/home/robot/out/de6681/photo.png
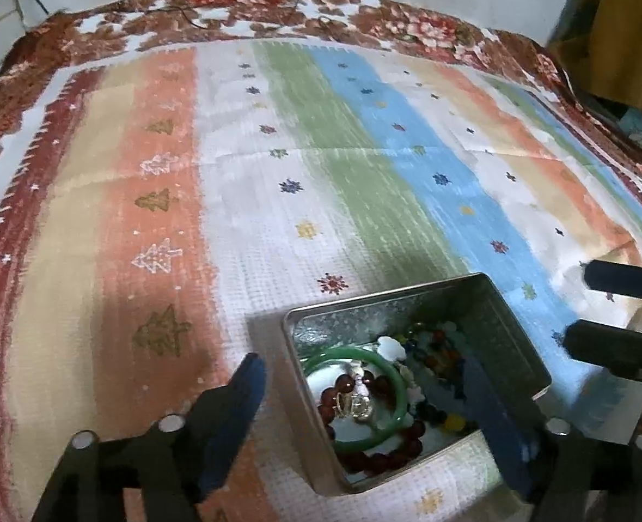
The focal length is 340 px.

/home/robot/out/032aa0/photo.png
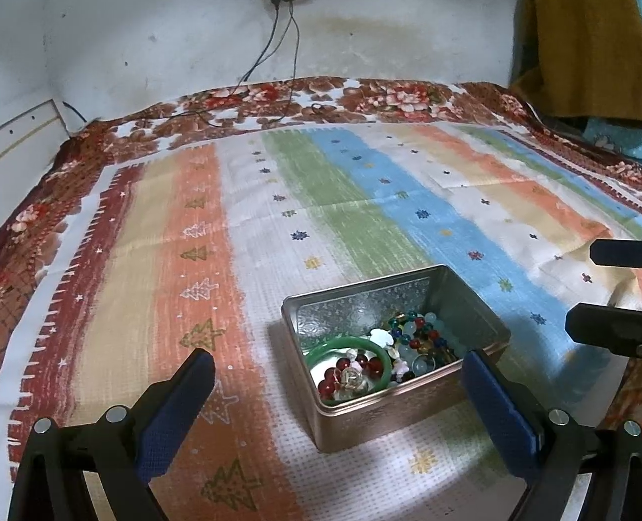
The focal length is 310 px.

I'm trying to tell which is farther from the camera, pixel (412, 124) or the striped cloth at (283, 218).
Pixel (412, 124)

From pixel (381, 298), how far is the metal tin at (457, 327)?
Around 7.1 centimeters

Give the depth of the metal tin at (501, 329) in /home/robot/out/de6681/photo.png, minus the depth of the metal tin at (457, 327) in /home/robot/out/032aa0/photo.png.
-4.1 centimeters

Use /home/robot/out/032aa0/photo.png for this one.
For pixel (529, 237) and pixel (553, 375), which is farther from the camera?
Pixel (529, 237)

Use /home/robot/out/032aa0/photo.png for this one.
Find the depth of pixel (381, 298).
Around 24.5 centimeters

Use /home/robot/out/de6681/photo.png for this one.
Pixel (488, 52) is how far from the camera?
Around 89.3 centimeters

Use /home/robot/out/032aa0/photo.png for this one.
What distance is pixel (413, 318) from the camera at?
Around 26.1 centimeters

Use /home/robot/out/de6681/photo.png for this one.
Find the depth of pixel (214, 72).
Around 47.8 centimeters

